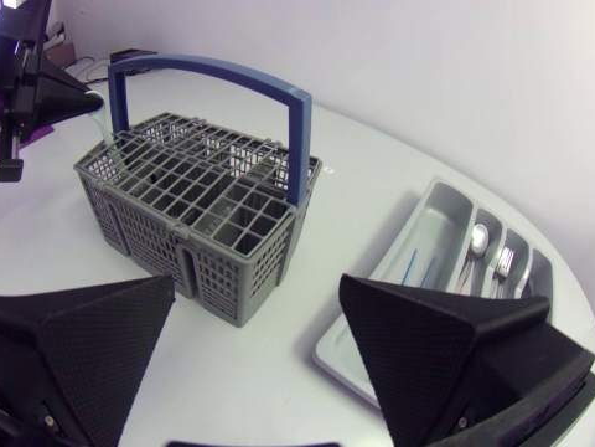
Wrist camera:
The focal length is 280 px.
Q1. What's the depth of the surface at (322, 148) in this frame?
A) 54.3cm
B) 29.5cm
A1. A) 54.3cm

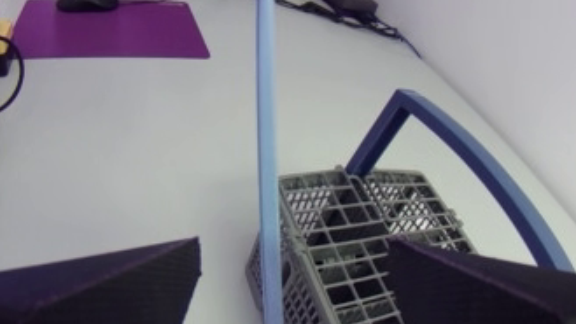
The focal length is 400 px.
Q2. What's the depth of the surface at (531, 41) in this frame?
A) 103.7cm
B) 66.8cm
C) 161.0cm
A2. B) 66.8cm

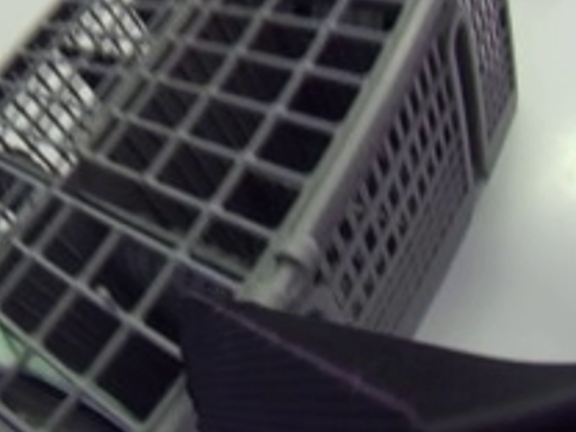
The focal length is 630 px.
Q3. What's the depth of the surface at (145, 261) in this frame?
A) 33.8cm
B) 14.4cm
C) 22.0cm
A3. B) 14.4cm

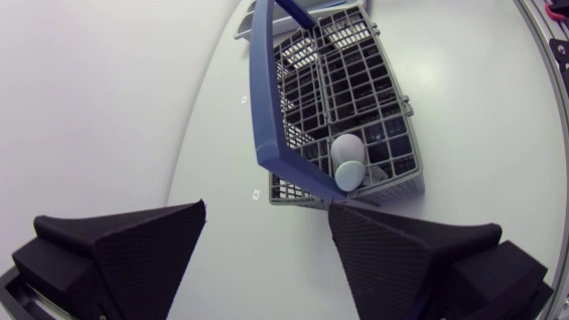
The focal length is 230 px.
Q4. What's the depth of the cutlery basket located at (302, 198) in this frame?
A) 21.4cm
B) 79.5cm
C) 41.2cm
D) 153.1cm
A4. A) 21.4cm

